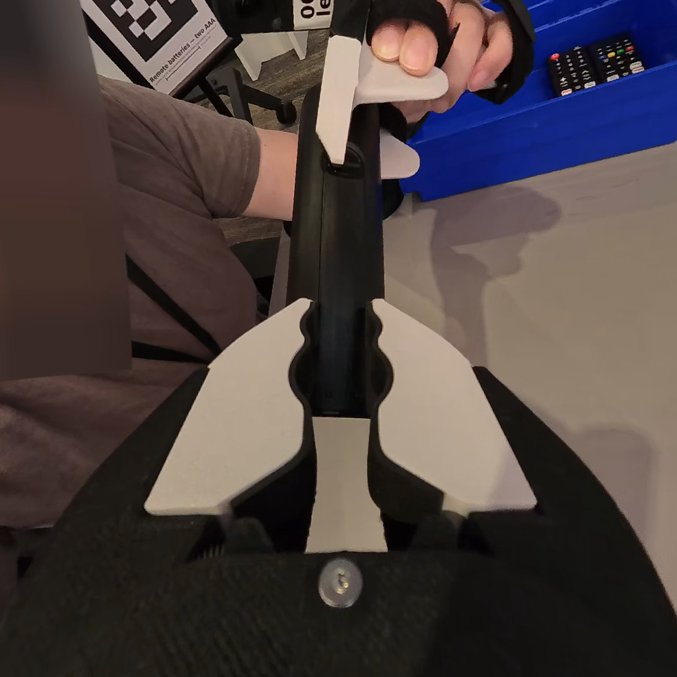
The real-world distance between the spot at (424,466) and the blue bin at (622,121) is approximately 45cm.
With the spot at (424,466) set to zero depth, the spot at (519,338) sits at 29cm.
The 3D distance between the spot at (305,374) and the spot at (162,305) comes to 31cm.
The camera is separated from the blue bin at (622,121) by 35cm.
